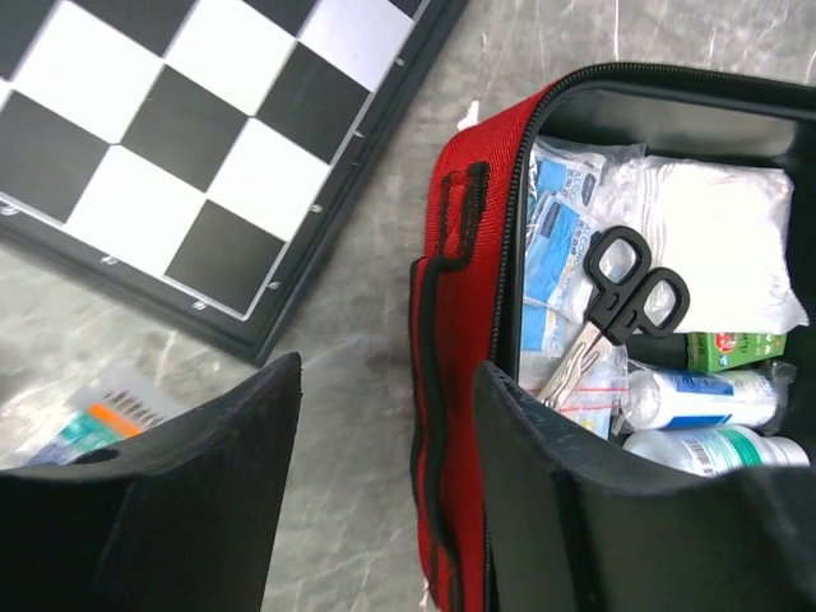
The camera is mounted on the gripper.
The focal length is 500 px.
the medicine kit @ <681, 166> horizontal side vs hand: right
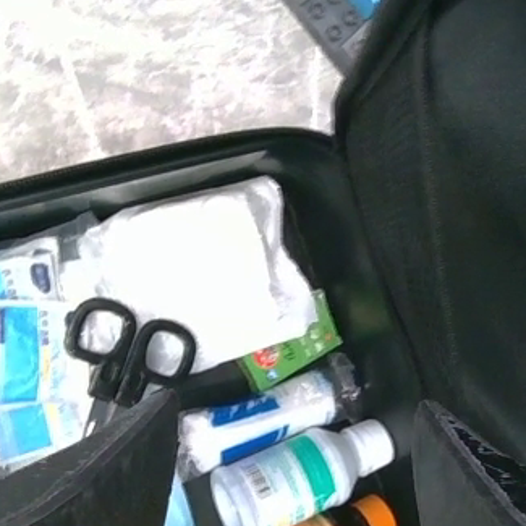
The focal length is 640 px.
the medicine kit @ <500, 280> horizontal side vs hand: right
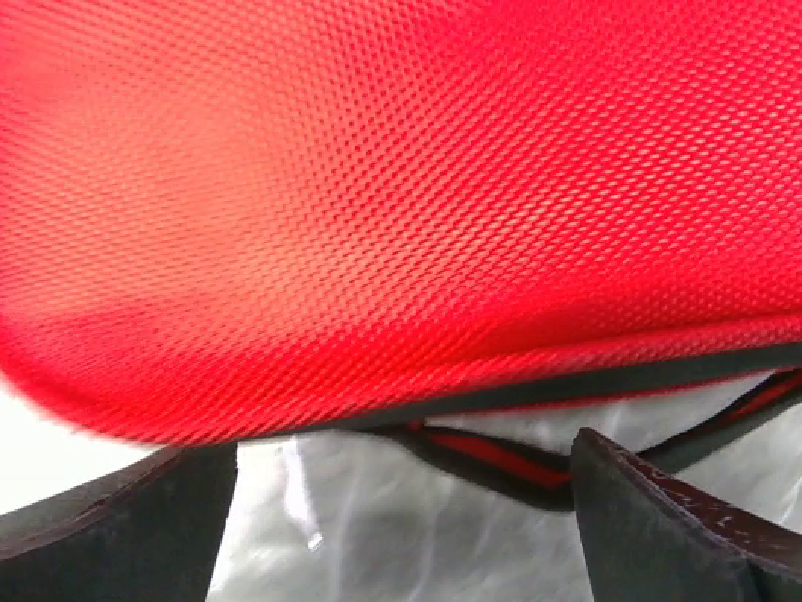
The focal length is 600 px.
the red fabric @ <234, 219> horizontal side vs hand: left
